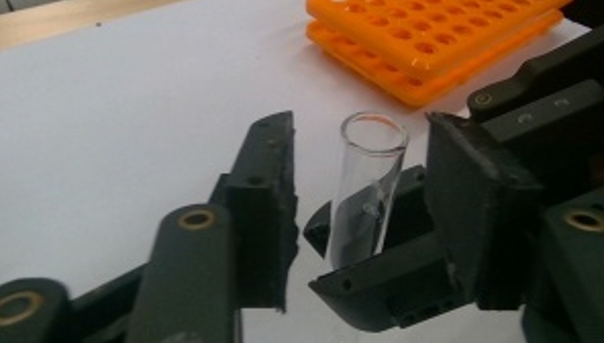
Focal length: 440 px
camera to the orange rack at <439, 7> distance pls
Roughly 13 in.
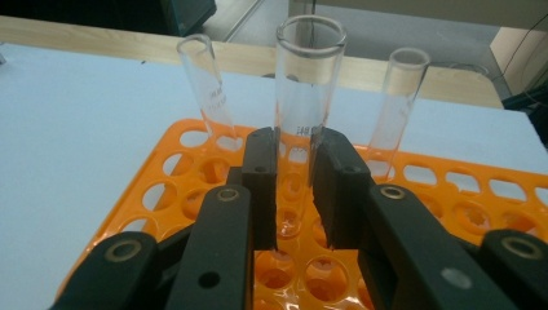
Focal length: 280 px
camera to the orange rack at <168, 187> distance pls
Roughly 6 in.
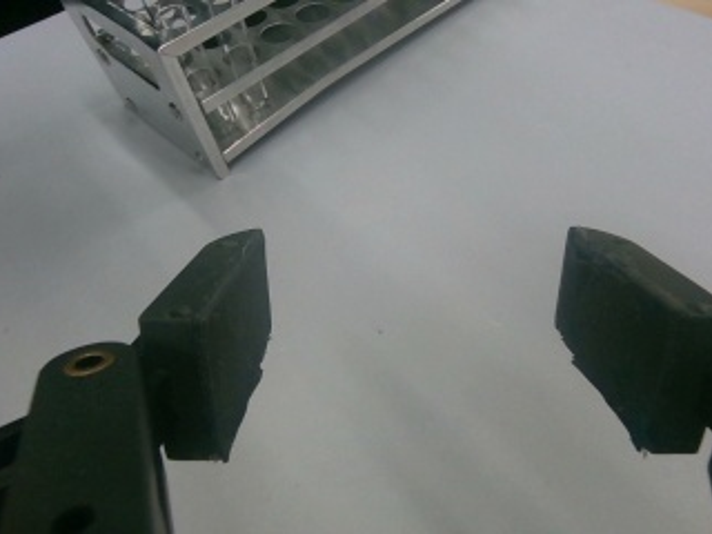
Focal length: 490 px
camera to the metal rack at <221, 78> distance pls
Roughly 9 in.
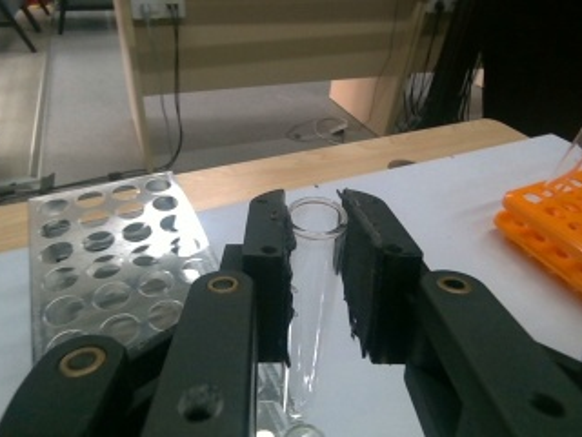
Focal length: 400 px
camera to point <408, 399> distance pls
Roughly 10 in.
